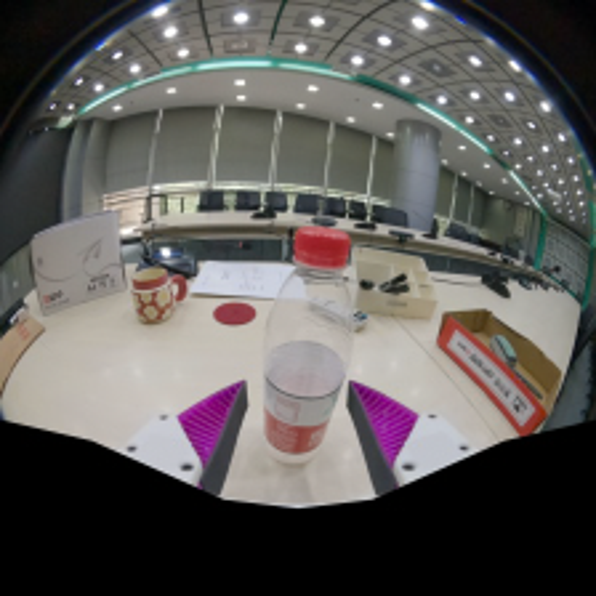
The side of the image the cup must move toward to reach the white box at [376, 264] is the right.
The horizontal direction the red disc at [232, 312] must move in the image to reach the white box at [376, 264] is right.
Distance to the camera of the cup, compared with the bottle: farther.
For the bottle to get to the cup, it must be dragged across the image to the left.
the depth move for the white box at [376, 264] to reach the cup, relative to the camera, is closer
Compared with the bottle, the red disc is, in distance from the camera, farther.
